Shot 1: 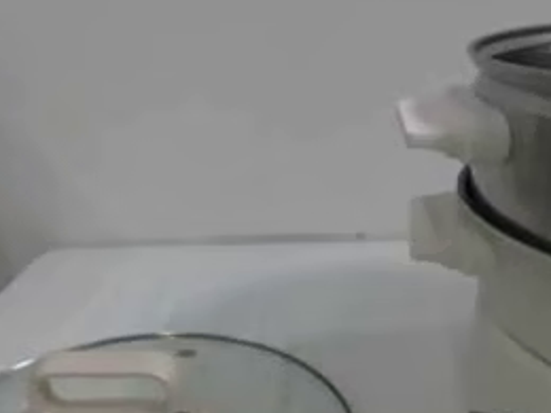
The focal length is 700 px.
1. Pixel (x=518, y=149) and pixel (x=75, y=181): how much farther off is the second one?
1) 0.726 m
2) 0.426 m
2
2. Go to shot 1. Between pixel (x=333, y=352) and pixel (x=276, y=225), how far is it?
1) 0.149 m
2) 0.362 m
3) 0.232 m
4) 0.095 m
3
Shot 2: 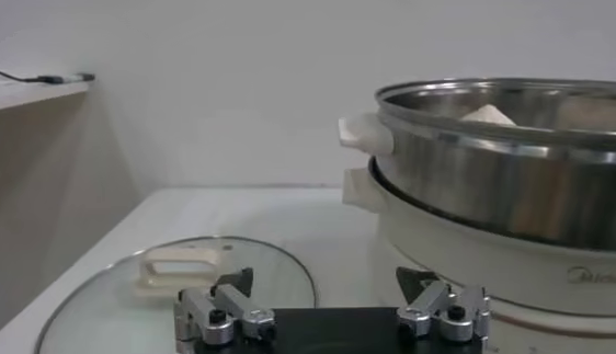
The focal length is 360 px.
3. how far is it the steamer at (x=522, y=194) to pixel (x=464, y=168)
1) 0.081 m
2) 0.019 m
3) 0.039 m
3
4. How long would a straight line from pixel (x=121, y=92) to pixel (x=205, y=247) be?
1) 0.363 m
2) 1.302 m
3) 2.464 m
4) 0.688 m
1
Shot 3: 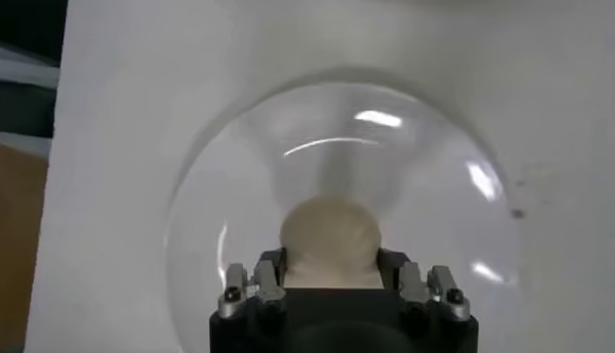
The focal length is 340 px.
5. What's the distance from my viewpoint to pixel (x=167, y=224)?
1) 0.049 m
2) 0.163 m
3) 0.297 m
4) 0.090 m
3
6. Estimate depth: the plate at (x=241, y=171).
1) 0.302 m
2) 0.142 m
1
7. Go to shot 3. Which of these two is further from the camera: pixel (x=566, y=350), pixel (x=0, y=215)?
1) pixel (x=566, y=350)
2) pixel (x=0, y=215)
2
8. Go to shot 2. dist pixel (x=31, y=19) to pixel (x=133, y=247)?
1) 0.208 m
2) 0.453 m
2
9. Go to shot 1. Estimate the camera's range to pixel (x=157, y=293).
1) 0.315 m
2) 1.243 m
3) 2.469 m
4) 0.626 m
4
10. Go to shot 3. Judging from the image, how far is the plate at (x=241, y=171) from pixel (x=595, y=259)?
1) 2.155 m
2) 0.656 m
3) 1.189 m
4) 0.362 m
4
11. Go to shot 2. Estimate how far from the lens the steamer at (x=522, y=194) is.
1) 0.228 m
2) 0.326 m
1
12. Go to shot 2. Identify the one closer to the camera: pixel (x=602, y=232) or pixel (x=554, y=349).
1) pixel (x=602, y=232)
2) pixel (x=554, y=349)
1
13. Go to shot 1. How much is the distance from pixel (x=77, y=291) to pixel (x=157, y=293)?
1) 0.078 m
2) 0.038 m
1
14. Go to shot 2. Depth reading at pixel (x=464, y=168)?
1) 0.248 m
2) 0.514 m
1
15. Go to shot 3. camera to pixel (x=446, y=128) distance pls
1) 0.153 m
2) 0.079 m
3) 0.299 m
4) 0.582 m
3
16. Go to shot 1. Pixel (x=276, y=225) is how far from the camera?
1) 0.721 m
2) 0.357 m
1
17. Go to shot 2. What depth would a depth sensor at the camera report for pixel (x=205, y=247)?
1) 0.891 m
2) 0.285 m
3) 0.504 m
3
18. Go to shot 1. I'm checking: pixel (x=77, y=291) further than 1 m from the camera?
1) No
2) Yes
1
